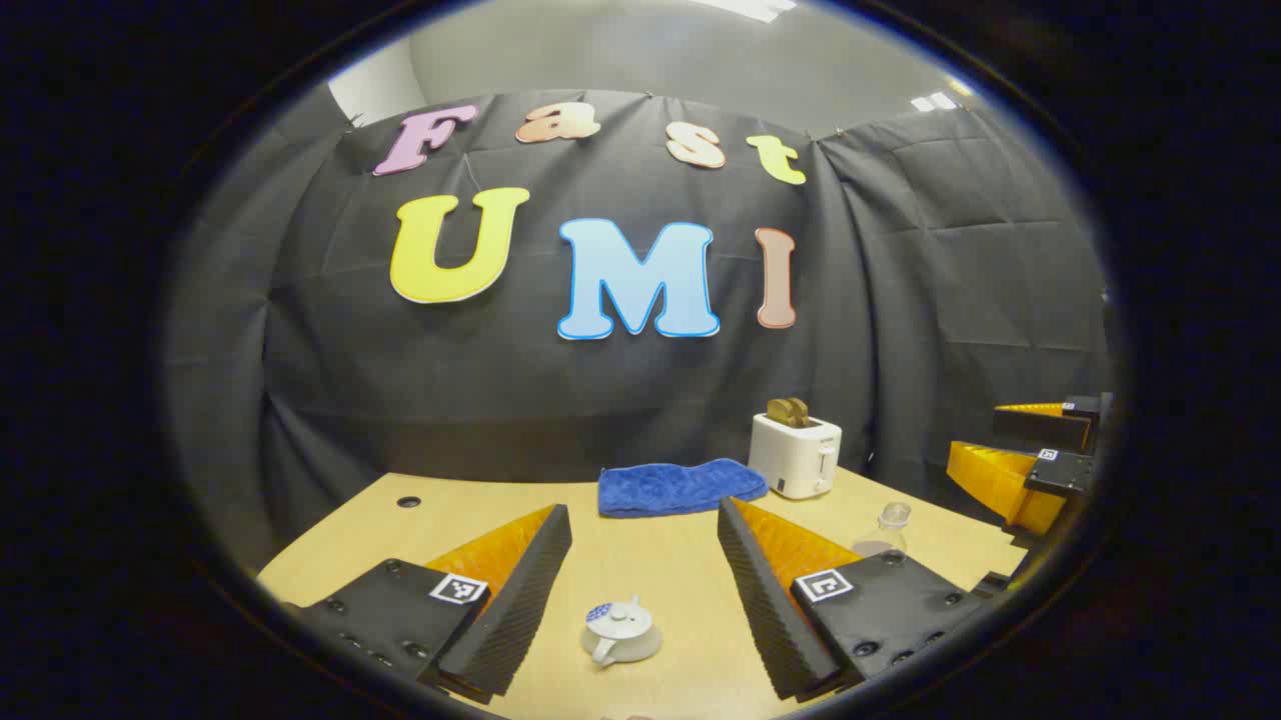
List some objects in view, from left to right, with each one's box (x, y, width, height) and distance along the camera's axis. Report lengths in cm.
- yellow letter U: [390, 188, 139, 115]; 57.7 cm
- blue letter M: [558, 218, 162, 122]; 69.3 cm
- blue towel: [598, 459, 170, 59]; 65.6 cm
- white toaster: [748, 413, 94, 86]; 58.8 cm
- brown letter I: [755, 228, 42, 101]; 82.8 cm

